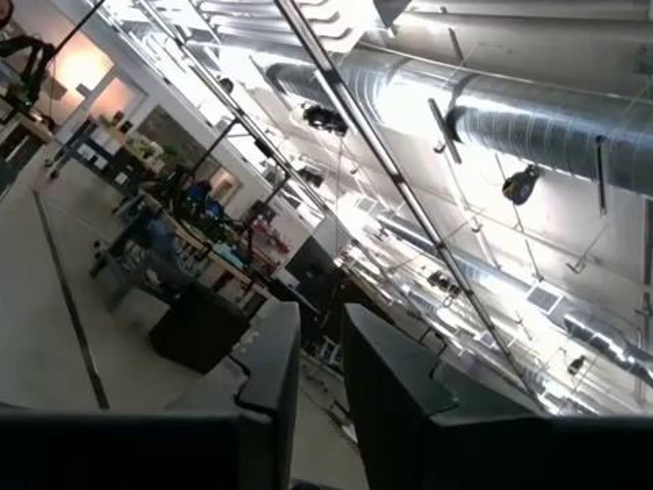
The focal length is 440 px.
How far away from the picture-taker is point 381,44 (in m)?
3.071

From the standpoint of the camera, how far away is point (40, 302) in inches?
95.87

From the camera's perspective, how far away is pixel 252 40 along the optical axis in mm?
3262

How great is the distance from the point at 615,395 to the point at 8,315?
12.951 ft

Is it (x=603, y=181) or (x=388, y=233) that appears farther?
(x=388, y=233)

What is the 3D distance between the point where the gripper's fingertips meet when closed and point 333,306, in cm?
356.4

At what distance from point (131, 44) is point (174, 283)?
219.8 centimetres

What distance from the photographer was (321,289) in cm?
364.2

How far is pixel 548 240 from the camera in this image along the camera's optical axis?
306.4 cm

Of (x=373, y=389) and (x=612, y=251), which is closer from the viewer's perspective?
(x=373, y=389)

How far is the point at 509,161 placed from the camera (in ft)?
9.172

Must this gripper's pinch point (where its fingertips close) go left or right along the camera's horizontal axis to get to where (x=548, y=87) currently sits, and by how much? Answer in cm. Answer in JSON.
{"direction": "right", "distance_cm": 100.9}

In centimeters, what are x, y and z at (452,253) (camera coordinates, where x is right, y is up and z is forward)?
(105.8, -7.6, 384.2)

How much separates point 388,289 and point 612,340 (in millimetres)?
1784

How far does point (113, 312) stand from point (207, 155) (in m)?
1.720

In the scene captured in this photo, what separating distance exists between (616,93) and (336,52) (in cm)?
140.5

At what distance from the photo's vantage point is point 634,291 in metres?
2.735

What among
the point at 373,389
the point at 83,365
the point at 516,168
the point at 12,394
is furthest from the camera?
the point at 516,168

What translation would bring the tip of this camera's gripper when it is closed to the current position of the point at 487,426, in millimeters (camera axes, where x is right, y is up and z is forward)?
(17, 1, -61)

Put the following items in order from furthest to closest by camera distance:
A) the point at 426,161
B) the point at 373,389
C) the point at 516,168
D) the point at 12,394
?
the point at 426,161 > the point at 516,168 > the point at 12,394 > the point at 373,389

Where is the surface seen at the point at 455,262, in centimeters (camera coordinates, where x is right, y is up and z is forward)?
(107.2, -14.4, 381.2)

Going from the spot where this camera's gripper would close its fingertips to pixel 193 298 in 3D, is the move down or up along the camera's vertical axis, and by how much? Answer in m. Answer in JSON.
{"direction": "down", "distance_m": 0.382}

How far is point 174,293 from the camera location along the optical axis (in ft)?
11.875

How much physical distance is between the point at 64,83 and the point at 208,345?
259.4 centimetres

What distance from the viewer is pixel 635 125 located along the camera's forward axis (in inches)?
68.32

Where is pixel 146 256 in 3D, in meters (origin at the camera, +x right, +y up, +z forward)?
(-1.457, -0.094, 3.443)

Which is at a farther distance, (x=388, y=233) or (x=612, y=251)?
(x=388, y=233)
